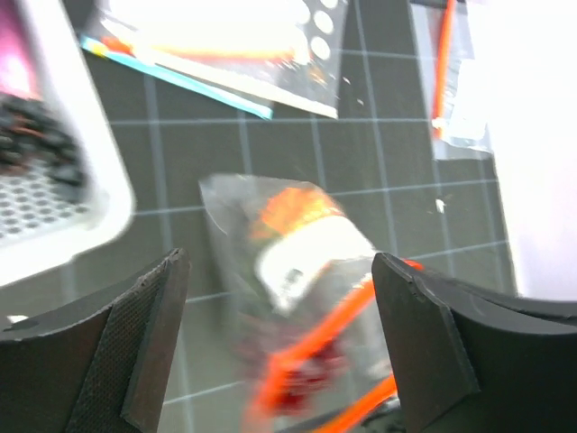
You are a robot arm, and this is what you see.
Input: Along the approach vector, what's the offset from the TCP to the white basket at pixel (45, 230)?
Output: approximately 14.6 centimetres
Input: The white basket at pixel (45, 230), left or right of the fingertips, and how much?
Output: left: 25.1 centimetres
